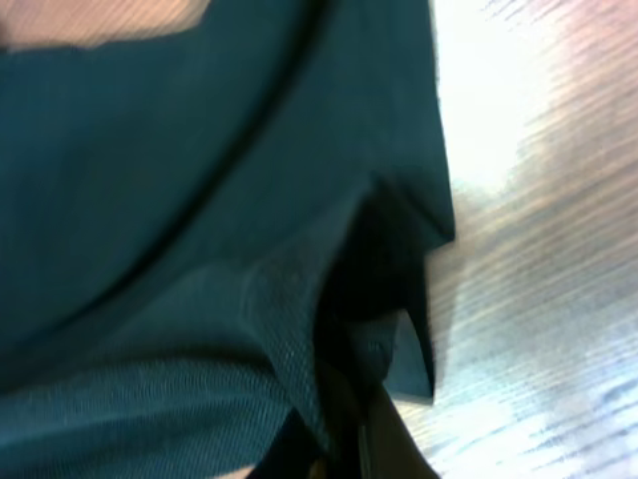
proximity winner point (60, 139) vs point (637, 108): Point (637, 108).
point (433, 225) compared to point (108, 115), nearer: Point (433, 225).
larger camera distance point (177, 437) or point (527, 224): Point (177, 437).
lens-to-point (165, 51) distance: 10 inches.
